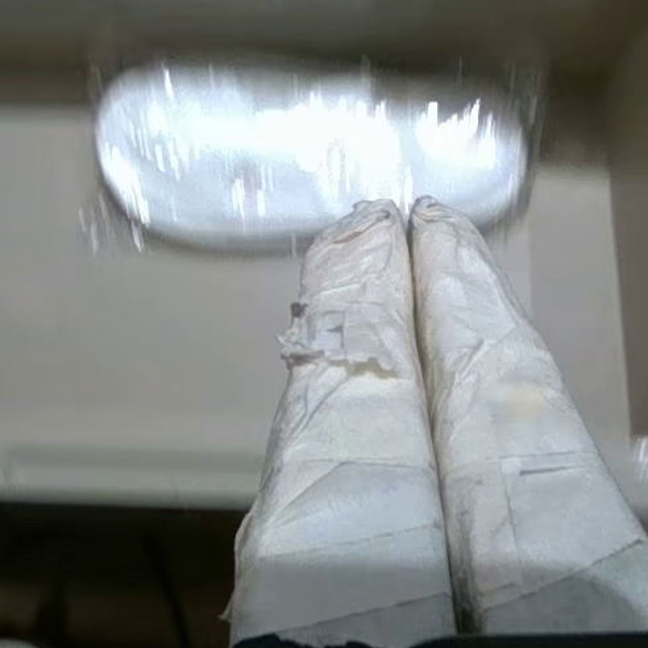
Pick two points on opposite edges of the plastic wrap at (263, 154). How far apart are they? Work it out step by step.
Actual span ≈ 27.5 cm
Endpoints: (97, 150), (530, 161)
Apparent span = sqrt((530 - 97)^2 + (161 - 150)^2) = 433 px
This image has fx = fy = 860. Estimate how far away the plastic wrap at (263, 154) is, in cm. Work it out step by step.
Distance = focal length * actual span / apparent span = 860 * 27.5 / 433 = 54.6 cm
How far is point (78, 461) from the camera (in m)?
0.31
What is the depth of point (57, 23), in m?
0.54
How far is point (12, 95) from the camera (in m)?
0.58
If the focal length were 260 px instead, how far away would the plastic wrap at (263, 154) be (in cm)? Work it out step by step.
Distance = focal length * actual span / apparent span = 260 * 27.5 / 433 = 16.5 cm
